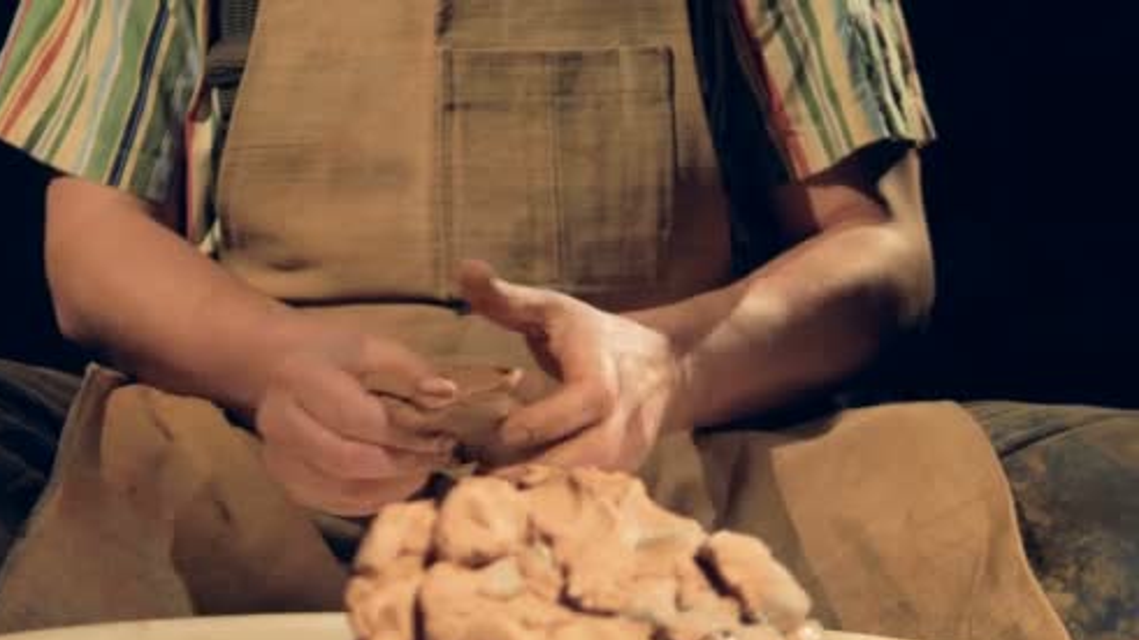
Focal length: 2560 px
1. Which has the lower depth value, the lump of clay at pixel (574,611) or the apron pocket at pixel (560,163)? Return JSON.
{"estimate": "lump of clay"}
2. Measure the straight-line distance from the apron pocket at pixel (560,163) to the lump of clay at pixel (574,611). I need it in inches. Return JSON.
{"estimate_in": 24.2}
